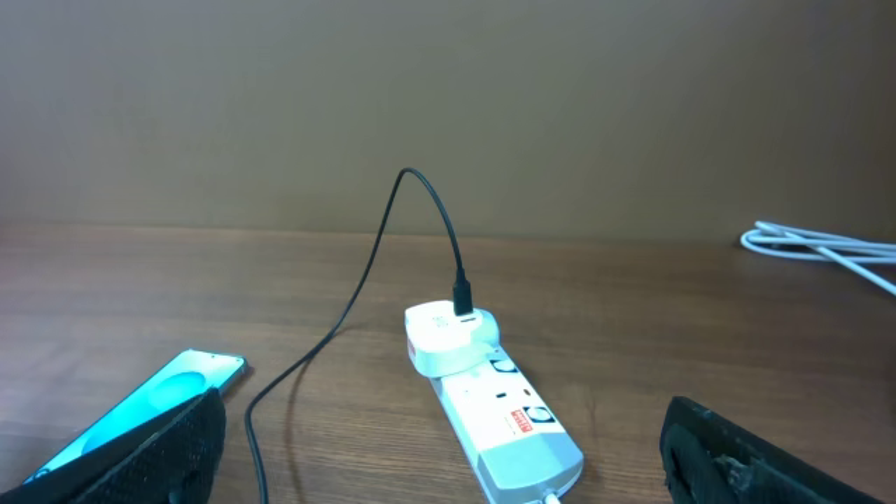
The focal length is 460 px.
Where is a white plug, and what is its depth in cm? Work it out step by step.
Pixel: (452, 340)
Edges: (408, 346), (496, 324)
Size in pixels = sqrt((496 - 408)^2 + (346 - 324)^2) = 91 px
True size ≈ 7.0 cm
Depth = focal length * true size / size in pixels = 460 * 7.0 / 91 = 35.4 cm
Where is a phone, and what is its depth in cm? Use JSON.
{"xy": [198, 371], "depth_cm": 37.9}
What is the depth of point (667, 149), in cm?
56.9
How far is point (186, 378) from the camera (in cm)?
37.2
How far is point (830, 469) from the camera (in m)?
0.297
